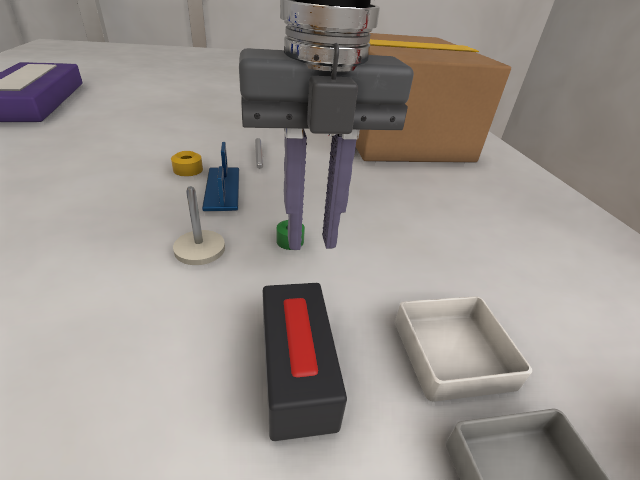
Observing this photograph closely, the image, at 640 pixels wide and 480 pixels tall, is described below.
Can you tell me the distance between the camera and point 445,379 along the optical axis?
0.32 m

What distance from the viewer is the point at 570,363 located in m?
0.35

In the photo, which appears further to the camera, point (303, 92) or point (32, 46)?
point (32, 46)

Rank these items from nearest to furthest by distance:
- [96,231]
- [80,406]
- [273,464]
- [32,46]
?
[273,464] → [80,406] → [96,231] → [32,46]

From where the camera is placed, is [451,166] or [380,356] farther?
[451,166]

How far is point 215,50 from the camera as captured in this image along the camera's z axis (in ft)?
4.76

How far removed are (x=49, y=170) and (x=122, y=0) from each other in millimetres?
1656

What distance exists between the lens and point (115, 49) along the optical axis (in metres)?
1.33

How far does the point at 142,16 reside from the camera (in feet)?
5.88

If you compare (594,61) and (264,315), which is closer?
(264,315)

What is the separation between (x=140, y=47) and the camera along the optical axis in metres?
1.39

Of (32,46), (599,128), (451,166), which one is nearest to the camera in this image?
(451,166)

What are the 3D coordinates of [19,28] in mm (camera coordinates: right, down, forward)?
(-1454, -1023, 1743)

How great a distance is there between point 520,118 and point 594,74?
0.62m

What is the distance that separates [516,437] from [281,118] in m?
0.31

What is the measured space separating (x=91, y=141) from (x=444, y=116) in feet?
2.15

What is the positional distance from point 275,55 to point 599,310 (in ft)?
1.44

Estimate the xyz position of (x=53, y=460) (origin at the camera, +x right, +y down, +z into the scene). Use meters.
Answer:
(-0.185, 0.153, 0.250)

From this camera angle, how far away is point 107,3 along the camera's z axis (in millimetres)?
1741

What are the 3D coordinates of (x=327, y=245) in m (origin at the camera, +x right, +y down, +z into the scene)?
(0.008, 0.006, 0.370)

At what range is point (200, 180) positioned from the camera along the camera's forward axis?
58.4 cm

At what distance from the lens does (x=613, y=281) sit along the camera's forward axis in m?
0.46

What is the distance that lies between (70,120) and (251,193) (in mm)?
482
